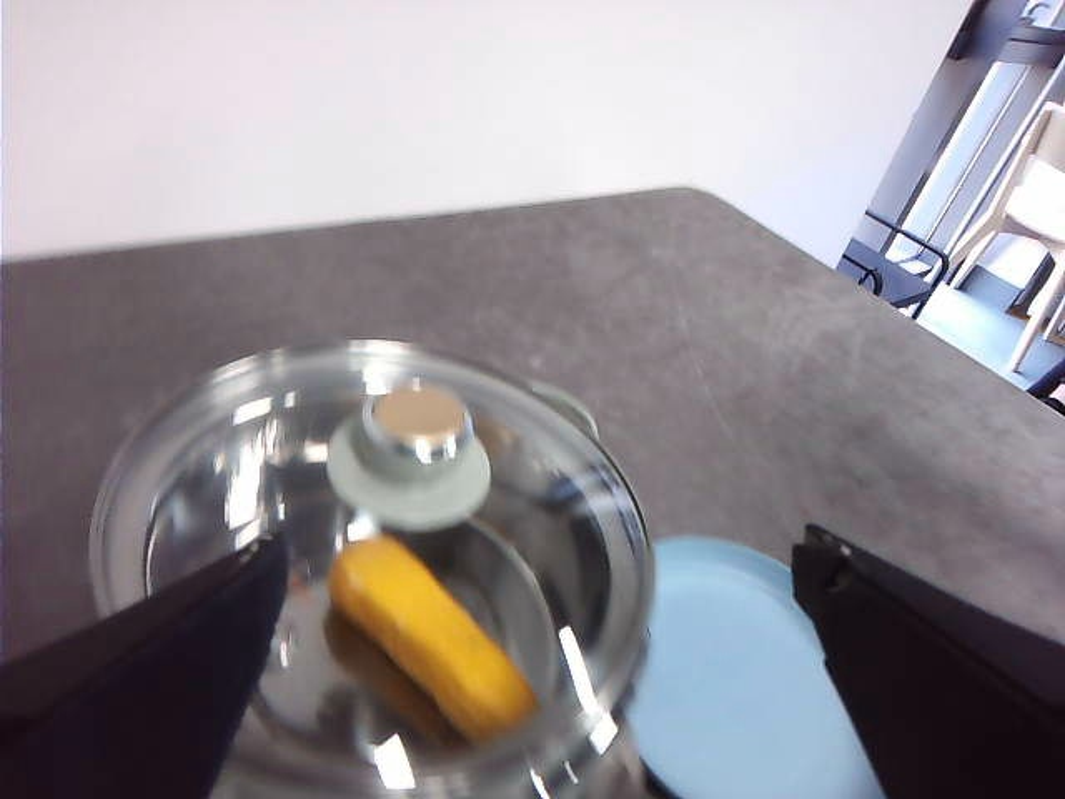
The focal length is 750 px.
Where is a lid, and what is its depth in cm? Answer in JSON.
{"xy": [505, 523], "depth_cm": 44.5}
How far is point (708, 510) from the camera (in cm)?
60.1
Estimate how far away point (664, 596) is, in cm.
51.1
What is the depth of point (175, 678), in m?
0.09
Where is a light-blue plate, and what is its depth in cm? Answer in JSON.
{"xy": [738, 716], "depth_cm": 45.3}
